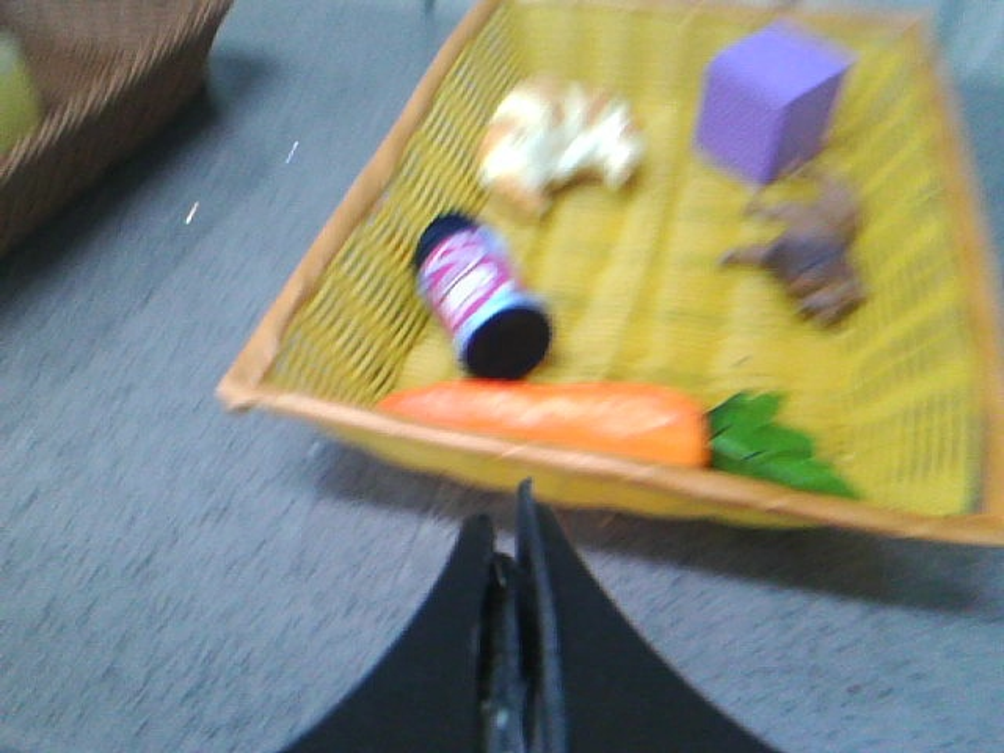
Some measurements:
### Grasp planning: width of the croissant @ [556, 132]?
Around 8.9 cm

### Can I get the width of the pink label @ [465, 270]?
Around 4.3 cm

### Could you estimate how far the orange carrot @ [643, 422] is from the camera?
Around 30.7 cm

